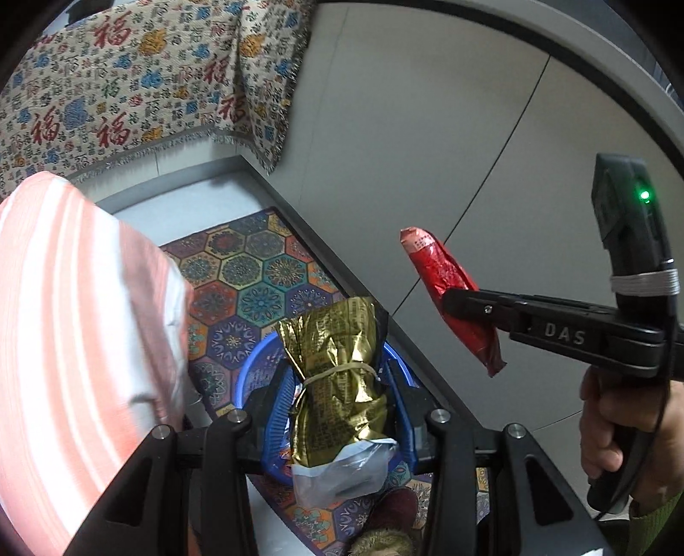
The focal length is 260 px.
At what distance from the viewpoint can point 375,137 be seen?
1.389ft

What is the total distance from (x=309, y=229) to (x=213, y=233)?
0.306 metres

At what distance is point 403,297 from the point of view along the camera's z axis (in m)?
0.561

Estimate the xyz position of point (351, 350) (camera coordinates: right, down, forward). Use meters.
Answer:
(0.007, 0.026, 0.111)

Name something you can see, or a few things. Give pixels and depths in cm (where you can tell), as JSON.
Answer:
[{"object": "grey wall", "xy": [428, 150], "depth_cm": 35.7}, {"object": "blue plastic basket", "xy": [248, 376], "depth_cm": 35.3}, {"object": "crumpled gold foil packet", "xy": [337, 377], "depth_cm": 10.3}, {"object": "red wrapper", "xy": [444, 273]}]

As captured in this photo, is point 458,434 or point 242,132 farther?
point 242,132

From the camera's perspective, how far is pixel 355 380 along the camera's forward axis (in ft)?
0.329

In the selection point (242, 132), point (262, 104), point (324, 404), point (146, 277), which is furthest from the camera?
point (242, 132)

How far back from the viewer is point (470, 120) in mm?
277

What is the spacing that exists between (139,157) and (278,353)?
0.773 m

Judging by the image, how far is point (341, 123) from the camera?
0.466 metres

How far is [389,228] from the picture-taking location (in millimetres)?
505

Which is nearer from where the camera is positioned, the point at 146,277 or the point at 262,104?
the point at 146,277

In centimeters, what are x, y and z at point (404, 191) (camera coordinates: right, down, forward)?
(12.5, -17.8, 43.4)

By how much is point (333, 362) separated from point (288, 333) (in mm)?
29

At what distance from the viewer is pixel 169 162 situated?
692 mm

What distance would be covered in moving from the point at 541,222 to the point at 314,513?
645 millimetres

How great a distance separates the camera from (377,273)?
23.48 inches
